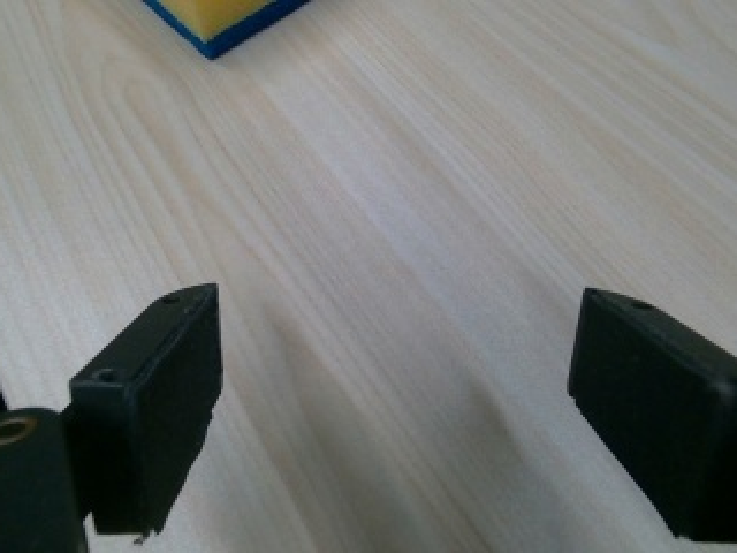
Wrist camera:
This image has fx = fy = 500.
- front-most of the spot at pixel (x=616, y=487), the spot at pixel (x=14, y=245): The spot at pixel (x=616, y=487).
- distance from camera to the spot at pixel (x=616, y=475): 12.1 centimeters.
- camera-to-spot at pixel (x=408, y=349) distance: 13.1 centimeters.
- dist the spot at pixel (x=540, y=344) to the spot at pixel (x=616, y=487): 3.7 centimeters.
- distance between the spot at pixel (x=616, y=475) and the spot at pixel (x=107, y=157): 16.7 centimeters.
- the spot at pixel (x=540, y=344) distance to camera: 13.3 centimeters.
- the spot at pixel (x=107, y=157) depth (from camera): 15.3 centimeters.
